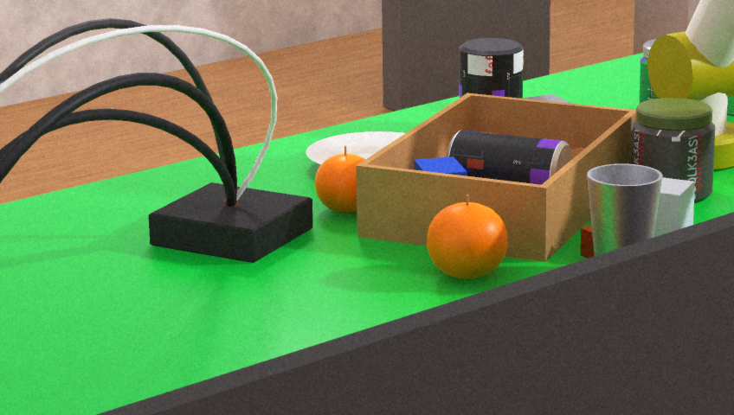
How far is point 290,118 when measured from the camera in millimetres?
4703

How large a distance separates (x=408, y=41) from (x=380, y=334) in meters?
3.521

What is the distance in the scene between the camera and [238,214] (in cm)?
196.2

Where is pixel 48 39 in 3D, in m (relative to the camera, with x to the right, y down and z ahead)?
(-0.280, -0.148, 1.744)

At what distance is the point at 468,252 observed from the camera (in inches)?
72.42

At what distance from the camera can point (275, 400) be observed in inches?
45.11

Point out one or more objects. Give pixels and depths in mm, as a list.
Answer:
- jar (676, 141): 2051 mm

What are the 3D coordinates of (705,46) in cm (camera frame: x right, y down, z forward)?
(36.6, -17.5, 214.8)

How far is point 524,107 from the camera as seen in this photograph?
220.2 cm

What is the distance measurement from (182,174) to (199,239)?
0.273 metres

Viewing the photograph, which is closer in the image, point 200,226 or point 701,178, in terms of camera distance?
point 200,226

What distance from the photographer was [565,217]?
1962 mm

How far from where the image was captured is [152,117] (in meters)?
1.770

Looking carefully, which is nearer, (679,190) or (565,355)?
(565,355)

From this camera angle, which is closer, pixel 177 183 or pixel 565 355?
pixel 565 355

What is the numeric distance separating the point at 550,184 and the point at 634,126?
0.217 meters

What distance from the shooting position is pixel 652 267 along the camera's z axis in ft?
4.374

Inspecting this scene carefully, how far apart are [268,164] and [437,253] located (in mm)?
435
